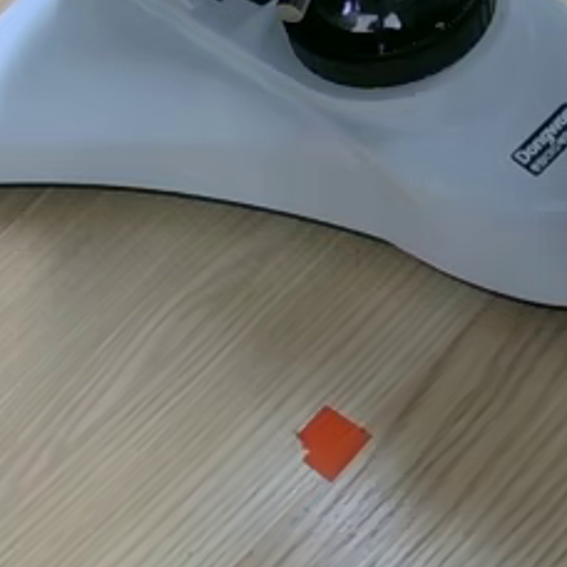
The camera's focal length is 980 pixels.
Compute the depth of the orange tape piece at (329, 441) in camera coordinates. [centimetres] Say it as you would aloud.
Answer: thirty-two centimetres
